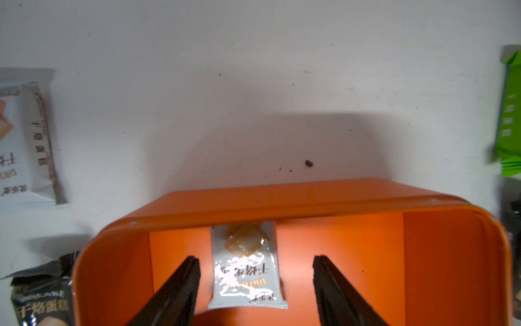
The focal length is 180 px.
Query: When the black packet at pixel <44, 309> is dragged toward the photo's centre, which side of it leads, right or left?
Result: right
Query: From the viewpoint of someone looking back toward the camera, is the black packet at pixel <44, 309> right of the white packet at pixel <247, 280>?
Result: yes
